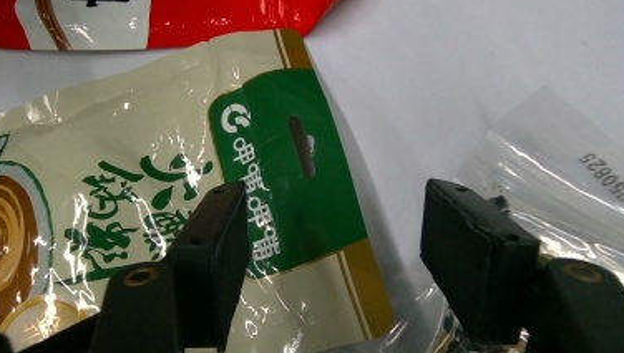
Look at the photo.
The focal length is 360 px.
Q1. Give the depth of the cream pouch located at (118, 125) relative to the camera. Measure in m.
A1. 0.151 meters

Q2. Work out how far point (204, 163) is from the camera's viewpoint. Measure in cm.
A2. 14.1 centimeters

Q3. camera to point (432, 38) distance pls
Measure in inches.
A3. 5.9 inches

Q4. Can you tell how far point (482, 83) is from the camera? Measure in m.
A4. 0.142 meters

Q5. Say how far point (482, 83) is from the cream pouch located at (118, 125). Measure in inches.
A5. 5.9 inches

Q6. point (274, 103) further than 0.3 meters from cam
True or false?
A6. false

